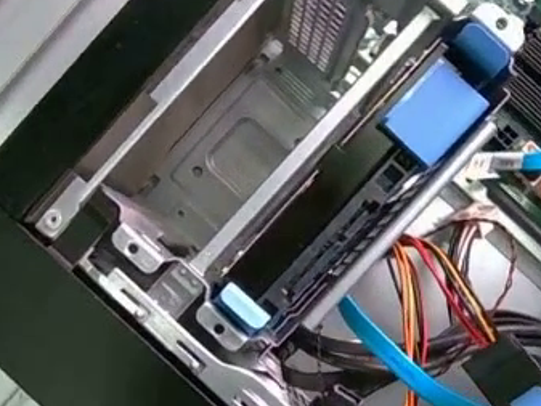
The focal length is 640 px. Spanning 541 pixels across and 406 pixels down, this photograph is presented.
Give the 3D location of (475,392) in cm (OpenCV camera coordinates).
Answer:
(11.3, 10.4, 34.5)

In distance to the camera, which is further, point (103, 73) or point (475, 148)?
point (475, 148)

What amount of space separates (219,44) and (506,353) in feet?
0.376

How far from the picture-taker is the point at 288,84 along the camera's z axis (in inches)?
14.01

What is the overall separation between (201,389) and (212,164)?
186 millimetres

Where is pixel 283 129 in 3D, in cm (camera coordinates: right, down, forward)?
(0.7, -3.9, 35.4)

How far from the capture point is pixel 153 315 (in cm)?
18.1

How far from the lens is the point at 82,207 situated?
0.182 metres

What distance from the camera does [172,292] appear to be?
0.635ft

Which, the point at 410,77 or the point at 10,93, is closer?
the point at 410,77

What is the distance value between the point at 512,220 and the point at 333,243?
0.601 ft

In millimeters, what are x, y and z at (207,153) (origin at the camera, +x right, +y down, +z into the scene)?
(-35, -27, 351)

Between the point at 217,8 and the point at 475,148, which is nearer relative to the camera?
the point at 217,8

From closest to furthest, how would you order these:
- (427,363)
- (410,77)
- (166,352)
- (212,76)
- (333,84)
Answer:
1. (166,352)
2. (410,77)
3. (427,363)
4. (212,76)
5. (333,84)

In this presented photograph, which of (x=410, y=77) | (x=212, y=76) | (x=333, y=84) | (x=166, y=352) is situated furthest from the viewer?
(x=333, y=84)

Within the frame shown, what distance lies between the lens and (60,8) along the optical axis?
1.189 ft

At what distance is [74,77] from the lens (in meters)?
0.180

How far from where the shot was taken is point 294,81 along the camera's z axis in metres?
0.356

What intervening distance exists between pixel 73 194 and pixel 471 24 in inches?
4.95

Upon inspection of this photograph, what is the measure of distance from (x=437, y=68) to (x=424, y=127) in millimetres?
18

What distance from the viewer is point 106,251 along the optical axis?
0.617 ft

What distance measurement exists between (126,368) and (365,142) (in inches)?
3.91

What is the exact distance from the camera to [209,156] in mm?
351
